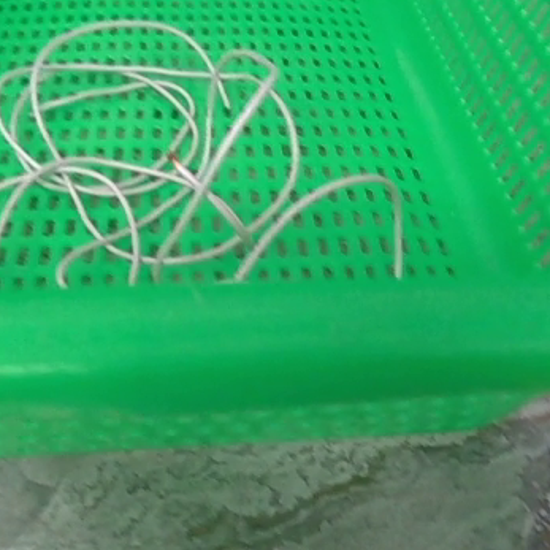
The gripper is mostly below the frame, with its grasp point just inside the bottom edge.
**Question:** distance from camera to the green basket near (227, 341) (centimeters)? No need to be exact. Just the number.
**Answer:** 6

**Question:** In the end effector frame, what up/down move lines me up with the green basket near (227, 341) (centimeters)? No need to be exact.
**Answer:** up 4

